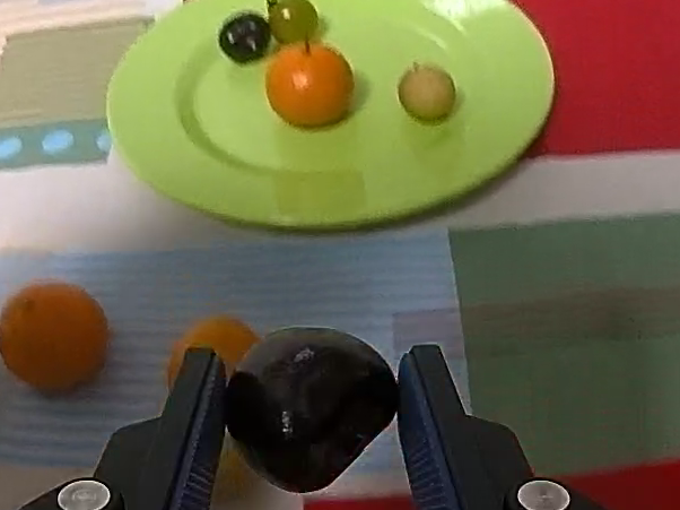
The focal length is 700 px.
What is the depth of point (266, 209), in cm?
26.9
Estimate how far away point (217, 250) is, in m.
0.278
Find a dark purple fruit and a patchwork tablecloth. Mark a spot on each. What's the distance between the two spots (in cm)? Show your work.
Dark purple fruit: pixel (310, 407), depth: about 10.7 cm
Patchwork tablecloth: pixel (641, 294), depth: about 23.9 cm
Offset across the image: about 12.4 cm
Depth offset = 23.9 - 10.7 = 13.2 cm
Straight-line distance = sqrt(offset across the image^2 + depth offset^2) = sqrt(12.4^2 + 13.2^2) = 18.1 cm
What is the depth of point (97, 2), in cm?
42.5
